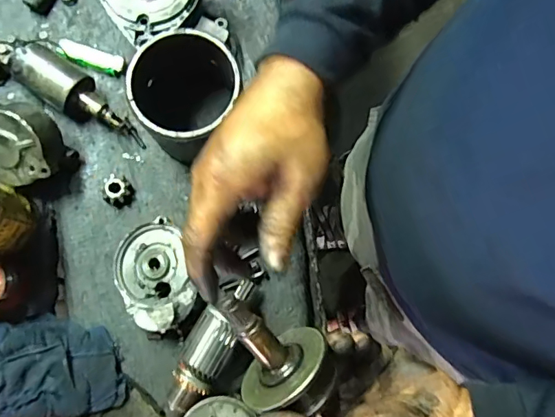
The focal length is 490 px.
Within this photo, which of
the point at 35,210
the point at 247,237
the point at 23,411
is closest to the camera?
the point at 247,237

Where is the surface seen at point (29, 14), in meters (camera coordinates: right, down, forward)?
(-0.297, -0.233, 0.577)

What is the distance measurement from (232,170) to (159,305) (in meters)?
0.254

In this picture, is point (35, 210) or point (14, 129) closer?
point (14, 129)

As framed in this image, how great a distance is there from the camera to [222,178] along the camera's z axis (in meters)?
0.293

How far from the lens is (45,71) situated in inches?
20.38

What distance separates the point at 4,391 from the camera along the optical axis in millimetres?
466

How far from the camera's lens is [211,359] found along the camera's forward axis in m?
0.474

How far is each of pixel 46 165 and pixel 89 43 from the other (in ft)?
0.574

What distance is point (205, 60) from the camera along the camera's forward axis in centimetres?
51.9

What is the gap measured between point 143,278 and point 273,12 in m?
0.351

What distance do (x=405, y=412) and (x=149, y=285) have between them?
11.80 inches

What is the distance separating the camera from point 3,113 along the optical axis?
1.554 ft

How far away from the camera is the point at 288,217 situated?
0.307 meters

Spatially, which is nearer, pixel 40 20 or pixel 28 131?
pixel 28 131

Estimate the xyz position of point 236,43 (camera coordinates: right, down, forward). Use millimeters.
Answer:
(-50, -198, 582)

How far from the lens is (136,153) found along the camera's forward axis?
0.564 meters

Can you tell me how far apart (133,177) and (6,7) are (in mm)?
261

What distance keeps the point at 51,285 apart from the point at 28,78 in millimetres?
229

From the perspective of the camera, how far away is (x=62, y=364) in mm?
481

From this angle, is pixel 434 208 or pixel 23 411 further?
pixel 23 411

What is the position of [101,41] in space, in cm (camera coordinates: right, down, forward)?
(-21.1, -20.0, 57.9)

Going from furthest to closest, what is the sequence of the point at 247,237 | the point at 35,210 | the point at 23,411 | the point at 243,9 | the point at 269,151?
the point at 243,9 > the point at 35,210 > the point at 23,411 > the point at 247,237 > the point at 269,151
